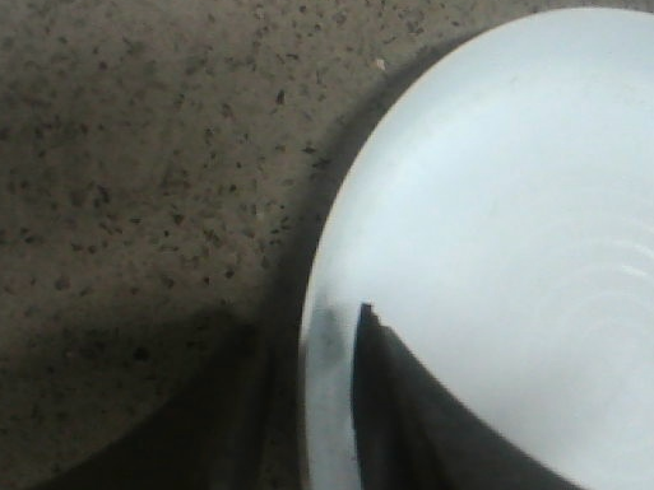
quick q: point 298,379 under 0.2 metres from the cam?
yes
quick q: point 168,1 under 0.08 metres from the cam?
no
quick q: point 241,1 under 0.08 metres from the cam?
no
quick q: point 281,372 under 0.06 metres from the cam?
no
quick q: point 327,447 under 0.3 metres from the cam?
yes
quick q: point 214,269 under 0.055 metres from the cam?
no
